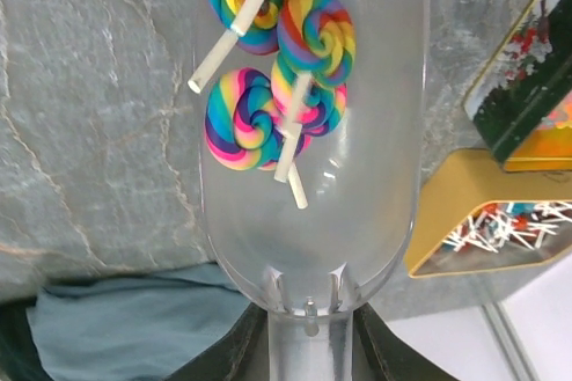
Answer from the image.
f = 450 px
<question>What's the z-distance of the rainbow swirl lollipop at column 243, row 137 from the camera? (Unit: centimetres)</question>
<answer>10.8</answer>
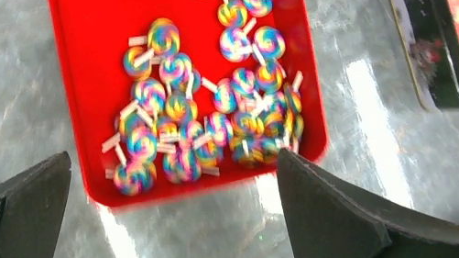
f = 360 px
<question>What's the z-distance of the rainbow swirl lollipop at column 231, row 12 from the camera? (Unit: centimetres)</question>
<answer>31.1</answer>
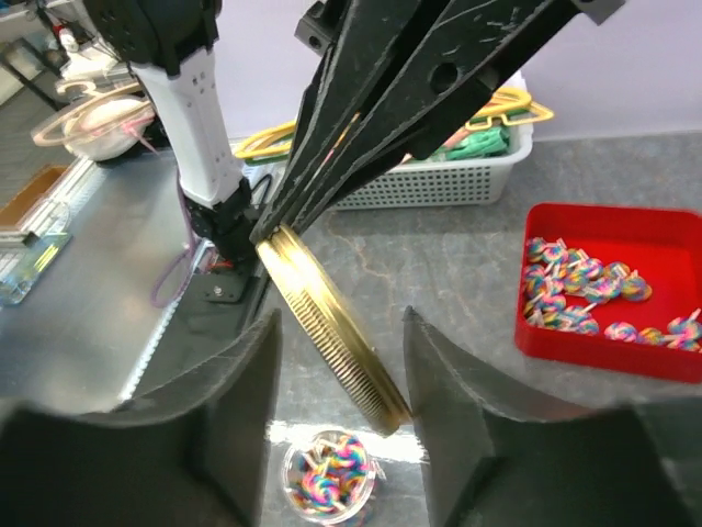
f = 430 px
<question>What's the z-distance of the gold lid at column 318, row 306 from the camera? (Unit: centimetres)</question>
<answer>11.9</answer>
